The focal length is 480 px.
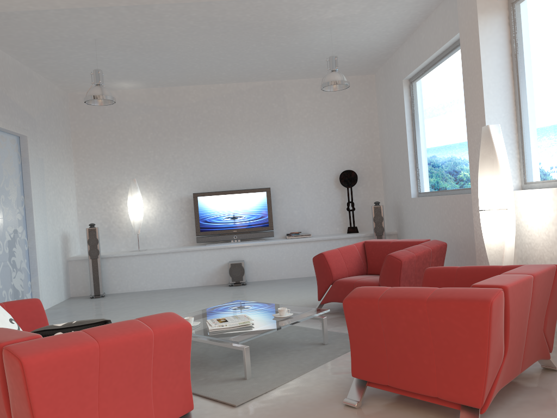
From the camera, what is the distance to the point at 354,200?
882 cm

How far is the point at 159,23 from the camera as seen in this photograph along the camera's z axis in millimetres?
5727

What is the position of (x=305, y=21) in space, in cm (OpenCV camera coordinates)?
(34, -234, 603)

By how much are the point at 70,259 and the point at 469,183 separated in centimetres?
616

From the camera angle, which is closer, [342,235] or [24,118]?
[24,118]

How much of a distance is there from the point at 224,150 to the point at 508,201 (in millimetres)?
5535

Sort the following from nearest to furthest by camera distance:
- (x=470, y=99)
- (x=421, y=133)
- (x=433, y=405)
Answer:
1. (x=433, y=405)
2. (x=470, y=99)
3. (x=421, y=133)

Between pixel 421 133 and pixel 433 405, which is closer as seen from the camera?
pixel 433 405

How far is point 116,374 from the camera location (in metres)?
2.27

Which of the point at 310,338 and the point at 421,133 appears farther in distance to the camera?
the point at 421,133

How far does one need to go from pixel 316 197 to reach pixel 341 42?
286cm

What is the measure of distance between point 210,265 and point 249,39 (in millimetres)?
3658

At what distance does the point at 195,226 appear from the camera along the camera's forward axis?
840 centimetres

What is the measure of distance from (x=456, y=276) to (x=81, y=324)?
96.4 inches

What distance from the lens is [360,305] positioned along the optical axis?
2.84 metres

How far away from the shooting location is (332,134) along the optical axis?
28.8ft

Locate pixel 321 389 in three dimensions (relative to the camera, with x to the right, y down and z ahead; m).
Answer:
(0.28, 1.18, 3.17)

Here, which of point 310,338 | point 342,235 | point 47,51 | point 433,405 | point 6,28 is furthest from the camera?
point 342,235

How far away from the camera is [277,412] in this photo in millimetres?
2862

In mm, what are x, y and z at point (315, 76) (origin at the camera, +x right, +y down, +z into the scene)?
(669, -2376, 8655)

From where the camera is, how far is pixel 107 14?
212 inches

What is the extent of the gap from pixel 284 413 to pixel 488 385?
1151 mm

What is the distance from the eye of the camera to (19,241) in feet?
21.3
